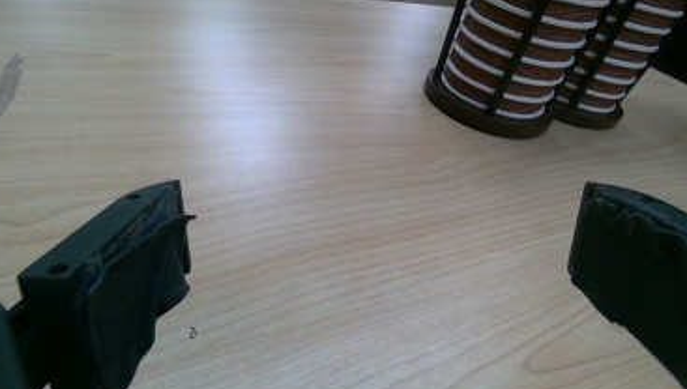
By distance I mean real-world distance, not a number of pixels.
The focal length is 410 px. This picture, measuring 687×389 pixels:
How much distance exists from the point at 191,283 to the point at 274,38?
0.891 feet

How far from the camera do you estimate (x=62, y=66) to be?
0.839ft

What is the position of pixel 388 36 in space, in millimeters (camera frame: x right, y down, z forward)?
(48, -170, 435)

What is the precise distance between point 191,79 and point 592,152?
30.8cm

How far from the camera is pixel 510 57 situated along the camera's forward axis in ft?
0.908

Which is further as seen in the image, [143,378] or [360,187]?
[360,187]

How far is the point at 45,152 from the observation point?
0.194 metres

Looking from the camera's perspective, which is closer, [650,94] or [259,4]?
[259,4]

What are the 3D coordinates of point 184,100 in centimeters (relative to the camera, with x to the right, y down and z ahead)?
(-10.1, -6.0, 25.6)

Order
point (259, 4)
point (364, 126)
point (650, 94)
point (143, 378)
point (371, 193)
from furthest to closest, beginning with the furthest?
point (650, 94) → point (259, 4) → point (364, 126) → point (371, 193) → point (143, 378)

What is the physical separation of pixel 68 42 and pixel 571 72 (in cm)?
37.0

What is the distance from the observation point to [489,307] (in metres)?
0.179

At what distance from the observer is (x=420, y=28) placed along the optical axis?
48.4 cm

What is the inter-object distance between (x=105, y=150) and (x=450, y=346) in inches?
7.40

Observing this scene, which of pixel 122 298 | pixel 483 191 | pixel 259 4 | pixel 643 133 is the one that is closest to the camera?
pixel 122 298

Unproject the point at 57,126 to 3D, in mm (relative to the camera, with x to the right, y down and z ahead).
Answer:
(-151, -36, 210)

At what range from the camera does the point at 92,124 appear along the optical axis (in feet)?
0.716

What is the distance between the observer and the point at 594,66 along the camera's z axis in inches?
12.88

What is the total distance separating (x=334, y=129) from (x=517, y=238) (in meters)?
0.128

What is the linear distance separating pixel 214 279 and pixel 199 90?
155 millimetres

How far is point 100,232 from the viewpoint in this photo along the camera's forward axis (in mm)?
68

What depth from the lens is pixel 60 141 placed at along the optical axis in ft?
0.665

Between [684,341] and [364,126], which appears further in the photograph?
[364,126]
